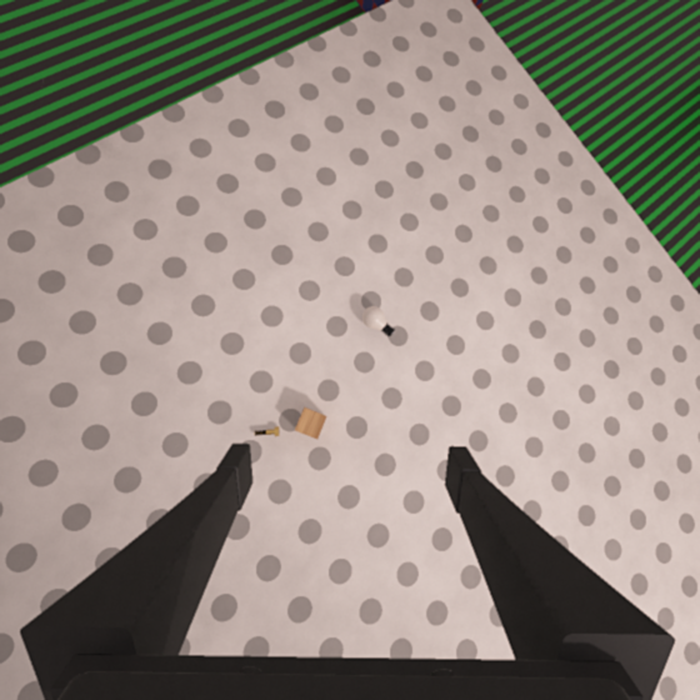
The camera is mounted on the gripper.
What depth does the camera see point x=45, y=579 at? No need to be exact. Roughly 31 cm
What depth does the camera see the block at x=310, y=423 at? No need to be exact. Roughly 34 cm
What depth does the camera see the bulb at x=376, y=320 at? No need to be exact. Roughly 37 cm
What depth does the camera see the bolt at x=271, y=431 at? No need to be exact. Roughly 35 cm
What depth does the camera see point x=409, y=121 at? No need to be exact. Roughly 45 cm
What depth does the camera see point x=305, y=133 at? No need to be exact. Roughly 42 cm
